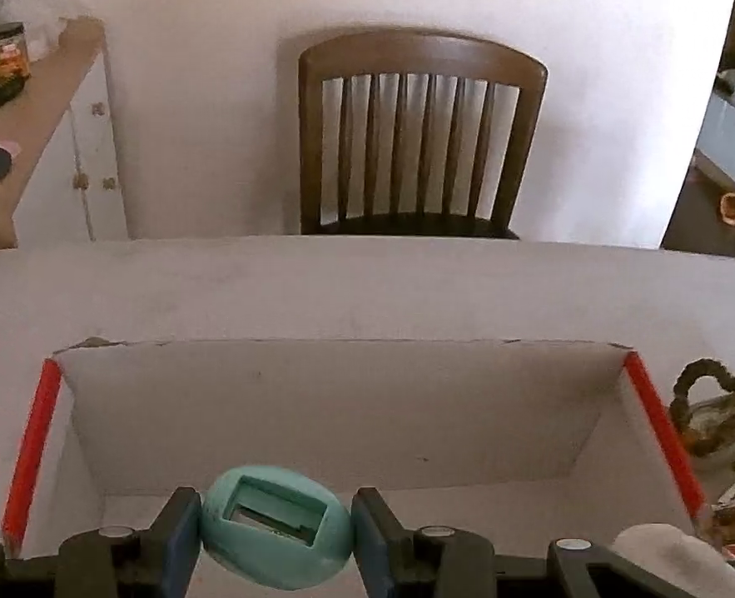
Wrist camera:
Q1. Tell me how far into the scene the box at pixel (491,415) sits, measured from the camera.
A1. The camera is 12.1in from the box at pixel (491,415).

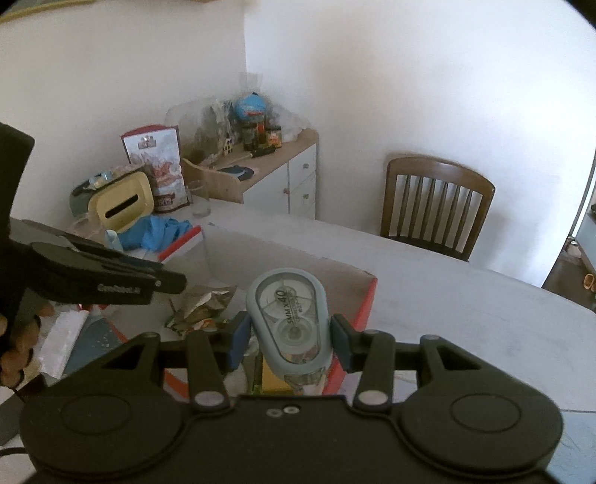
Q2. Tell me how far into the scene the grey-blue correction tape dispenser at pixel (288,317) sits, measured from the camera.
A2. The camera is 5.6in from the grey-blue correction tape dispenser at pixel (288,317).

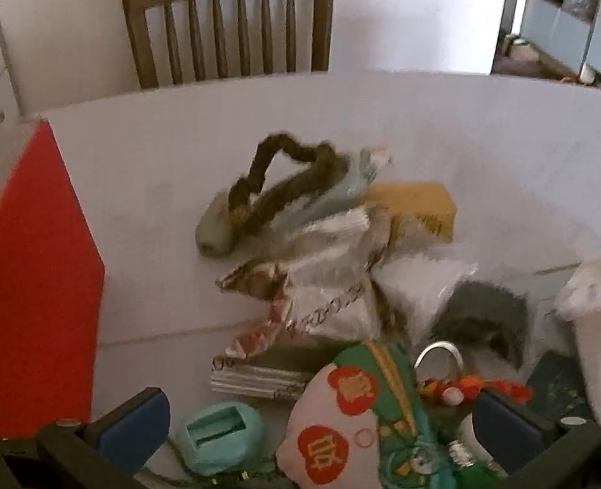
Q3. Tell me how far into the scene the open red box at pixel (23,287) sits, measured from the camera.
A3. The camera is 6.4in from the open red box at pixel (23,287).

